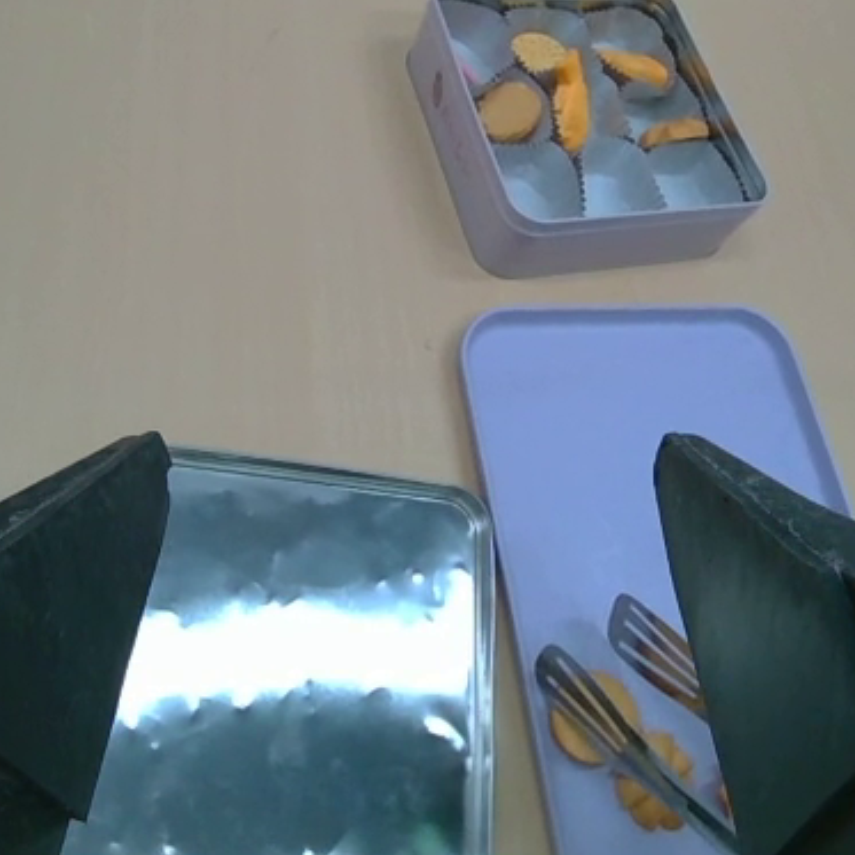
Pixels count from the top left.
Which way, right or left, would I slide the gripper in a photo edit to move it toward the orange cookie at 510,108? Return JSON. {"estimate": "right"}
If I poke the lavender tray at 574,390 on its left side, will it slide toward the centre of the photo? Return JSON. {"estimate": "no"}
